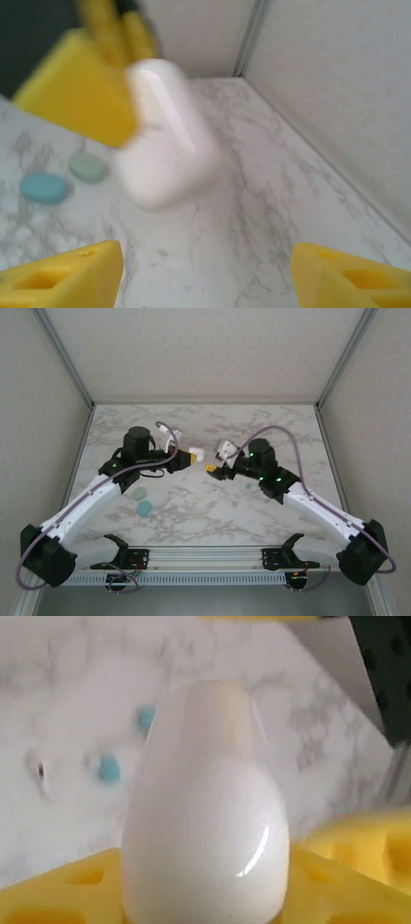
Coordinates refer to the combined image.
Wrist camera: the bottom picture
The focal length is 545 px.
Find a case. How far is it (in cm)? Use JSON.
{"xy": [204, 825], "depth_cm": 6.0}
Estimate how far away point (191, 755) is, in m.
0.068
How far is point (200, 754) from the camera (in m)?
0.068
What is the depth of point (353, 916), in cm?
6.6
